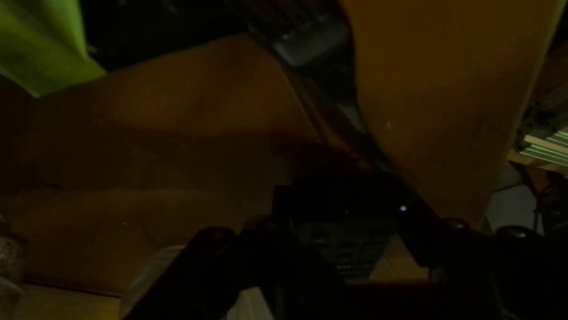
- what is distance of the remote control at <346, 245> to the camera
Use centimetres.
= 16.3
- Measure how far the fork at <308, 43> and the remote control at <346, 245> are from each other. Use centimetres.
= 10.1
- Depth reading at pixel <127, 240> in centimetres?
= 23.7
- Tell me how far into the scene pixel <146, 261> sits, measured from the camera. Use centimetres.
= 27.2
- Can you tell how far the fork at <308, 43> is from the camera in centimetres?
= 9.8
